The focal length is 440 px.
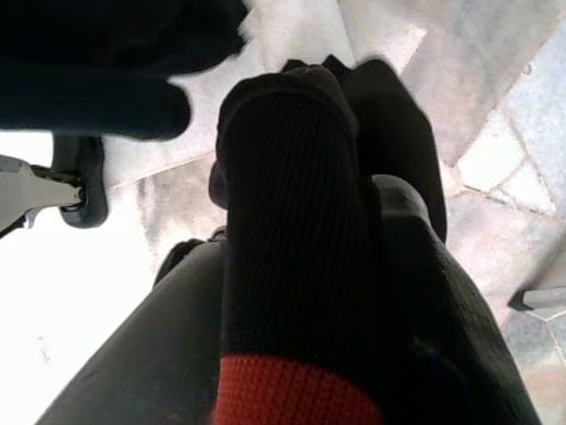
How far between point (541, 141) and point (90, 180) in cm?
64.8

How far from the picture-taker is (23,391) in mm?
804

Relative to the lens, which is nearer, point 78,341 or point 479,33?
point 479,33

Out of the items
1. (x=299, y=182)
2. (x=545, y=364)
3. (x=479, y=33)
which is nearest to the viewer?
(x=299, y=182)

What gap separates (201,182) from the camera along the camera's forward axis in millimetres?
650

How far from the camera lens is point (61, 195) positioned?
1.923 feet

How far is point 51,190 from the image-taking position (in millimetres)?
565

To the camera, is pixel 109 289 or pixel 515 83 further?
pixel 109 289

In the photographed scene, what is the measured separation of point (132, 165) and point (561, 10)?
2.092 feet

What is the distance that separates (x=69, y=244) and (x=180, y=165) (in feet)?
0.741

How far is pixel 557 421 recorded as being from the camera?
71.9 centimetres

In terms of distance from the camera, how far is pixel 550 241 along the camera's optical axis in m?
0.647

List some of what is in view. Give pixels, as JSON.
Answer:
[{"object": "red band", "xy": [297, 413]}]

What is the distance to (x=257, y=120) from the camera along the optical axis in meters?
0.070

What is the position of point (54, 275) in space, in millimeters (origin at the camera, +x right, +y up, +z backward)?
(-364, -99, -720)

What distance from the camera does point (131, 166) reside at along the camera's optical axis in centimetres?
65.4

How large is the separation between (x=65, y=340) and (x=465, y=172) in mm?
693

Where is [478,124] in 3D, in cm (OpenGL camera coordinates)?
(27.9, 12.6, -61.7)
